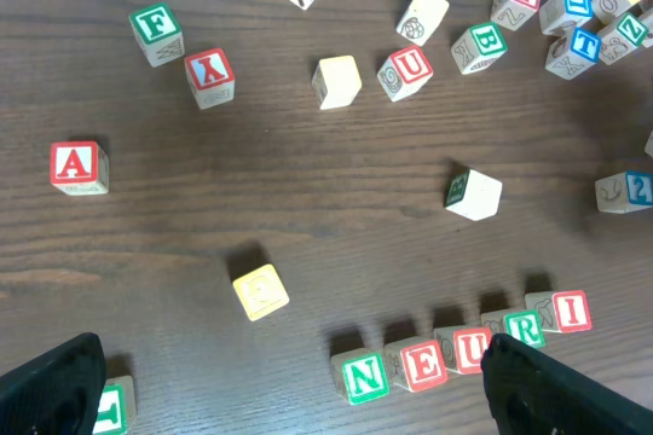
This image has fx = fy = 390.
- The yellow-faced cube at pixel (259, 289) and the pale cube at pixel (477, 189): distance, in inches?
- About 7.5 in
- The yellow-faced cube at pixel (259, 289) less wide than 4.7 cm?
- Yes
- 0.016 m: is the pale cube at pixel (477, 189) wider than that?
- Yes
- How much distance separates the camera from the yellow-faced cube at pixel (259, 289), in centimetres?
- About 27.0 cm
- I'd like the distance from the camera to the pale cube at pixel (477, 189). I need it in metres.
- About 0.314 m
